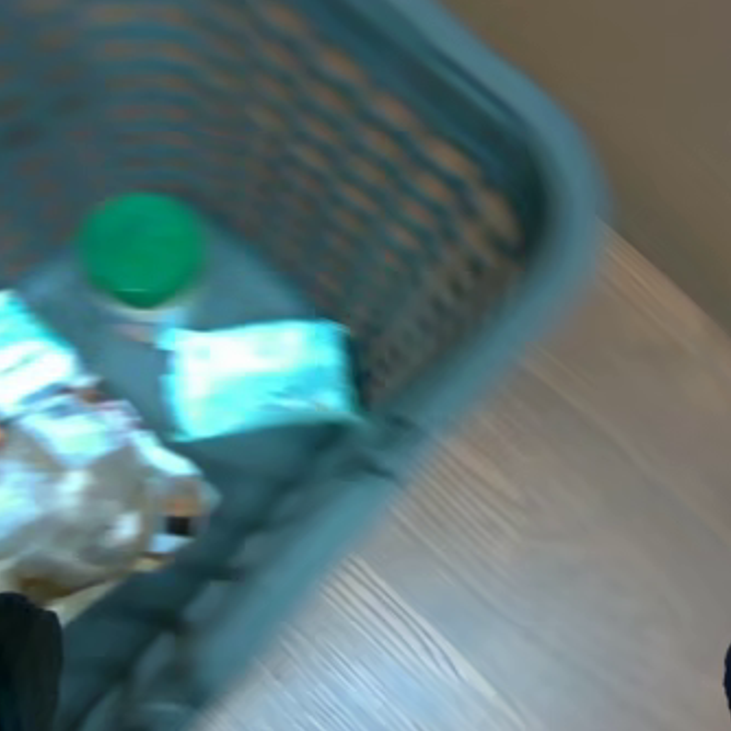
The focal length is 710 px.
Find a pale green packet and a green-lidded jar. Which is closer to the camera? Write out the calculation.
Pale green packet: pixel (257, 375), depth ≈ 46.9 cm
Green-lidded jar: pixel (138, 241), depth ≈ 41.9 cm
Comparison: 41.9 < 46.9
Answer: green-lidded jar
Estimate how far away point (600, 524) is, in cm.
55.6
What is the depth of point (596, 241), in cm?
28.0
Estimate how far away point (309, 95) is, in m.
0.365
